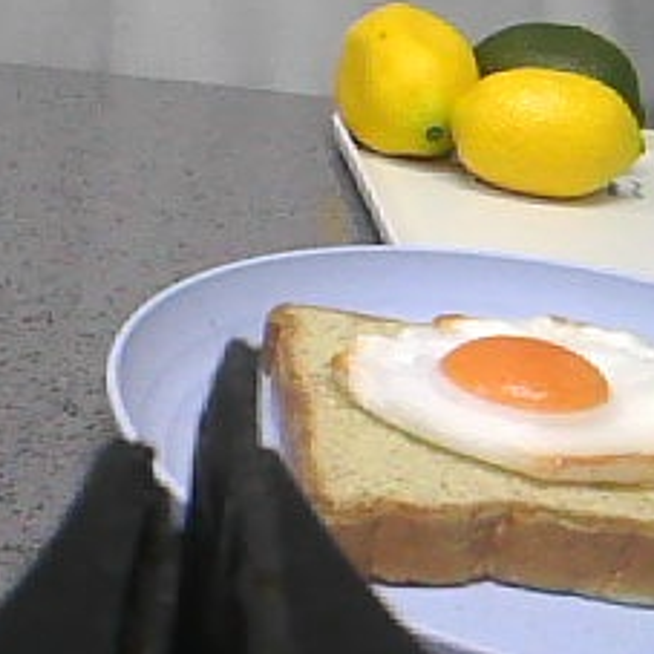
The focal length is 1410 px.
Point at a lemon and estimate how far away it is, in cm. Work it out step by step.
Location: (404, 70)
Edge pixels: (379, 152), (426, 13)
Size in pixels = √((426 − 379)² + (152 − 13)²) = 147 px
Real size ≈ 7.0 cm
Distance = focal length × real size / size in pixels = 1410 × 7.0 / 147 = 67.1 cm
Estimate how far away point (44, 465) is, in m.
0.354
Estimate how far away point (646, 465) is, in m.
0.315
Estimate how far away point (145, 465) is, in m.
0.119
